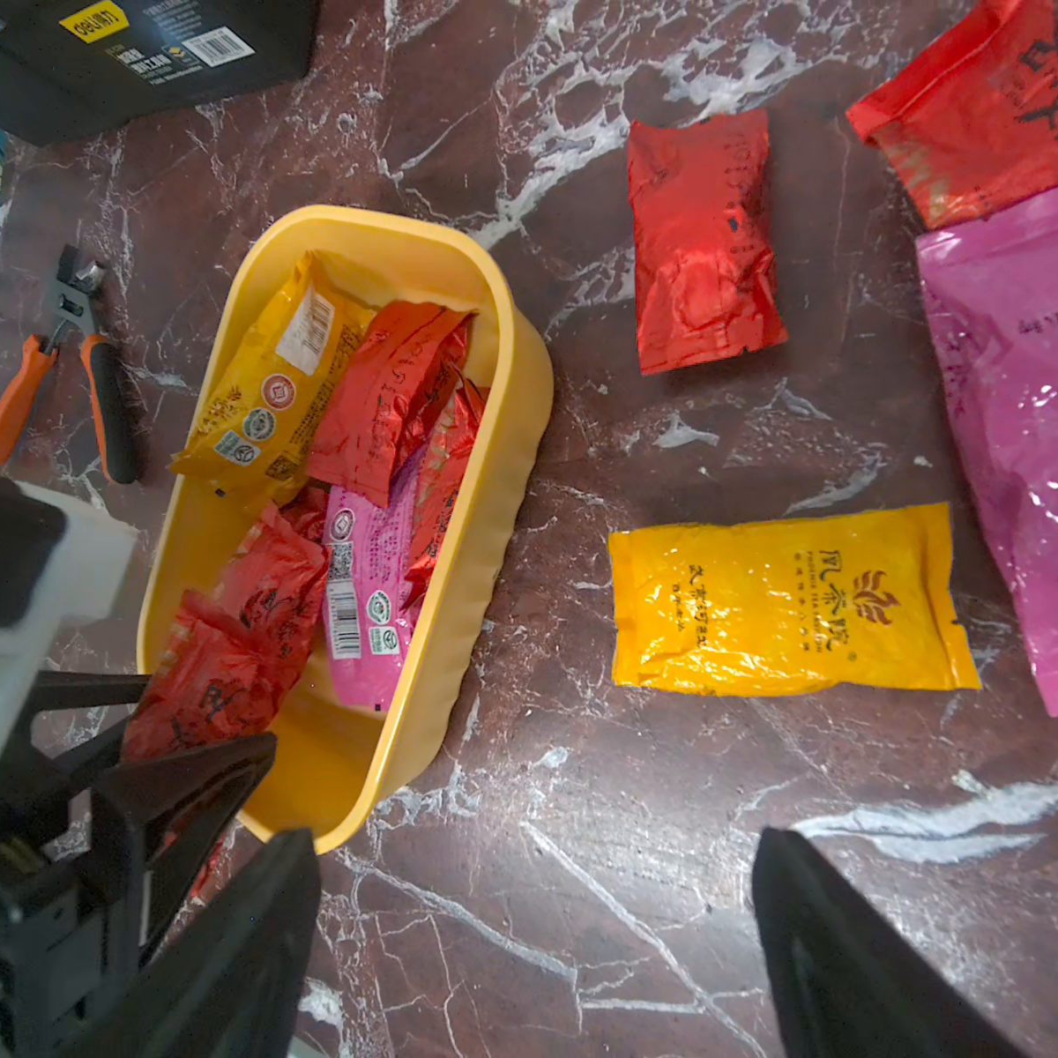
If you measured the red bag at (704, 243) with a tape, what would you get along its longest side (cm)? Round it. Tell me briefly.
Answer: Around 9 centimeters long.
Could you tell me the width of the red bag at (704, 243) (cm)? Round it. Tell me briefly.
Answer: About 5 centimeters.
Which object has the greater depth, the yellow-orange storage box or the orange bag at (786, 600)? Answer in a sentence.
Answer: The yellow-orange storage box is the farther one.
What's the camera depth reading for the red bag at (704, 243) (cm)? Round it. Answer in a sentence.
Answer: The camera is 22 centimeters from the red bag at (704, 243).
